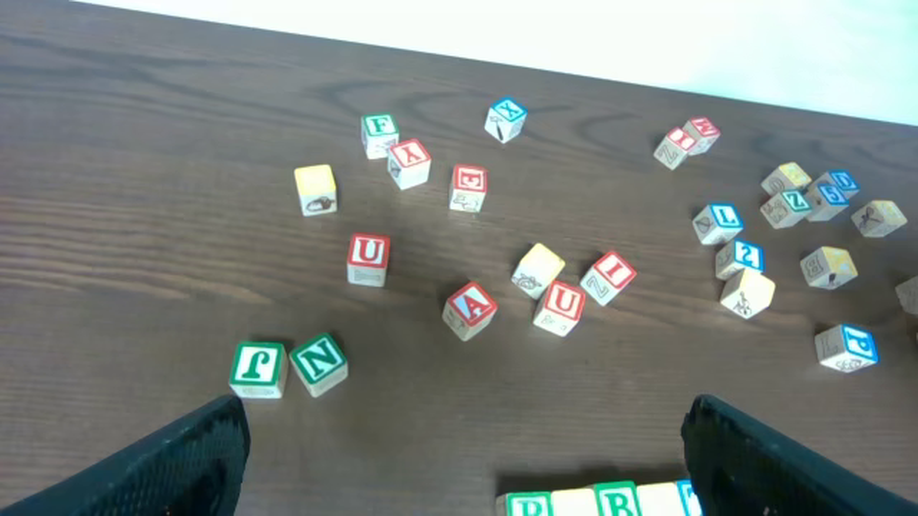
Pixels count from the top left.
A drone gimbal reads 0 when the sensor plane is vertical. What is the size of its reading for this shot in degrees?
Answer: about 57°
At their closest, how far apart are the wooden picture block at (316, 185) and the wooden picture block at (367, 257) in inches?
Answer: about 2 inches
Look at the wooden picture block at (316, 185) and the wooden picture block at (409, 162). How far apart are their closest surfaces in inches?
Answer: about 2 inches
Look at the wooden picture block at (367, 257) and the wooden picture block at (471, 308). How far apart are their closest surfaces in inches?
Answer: about 2 inches
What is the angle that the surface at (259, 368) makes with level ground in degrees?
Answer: about 1°
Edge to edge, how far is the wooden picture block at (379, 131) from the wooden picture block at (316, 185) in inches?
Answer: about 2 inches
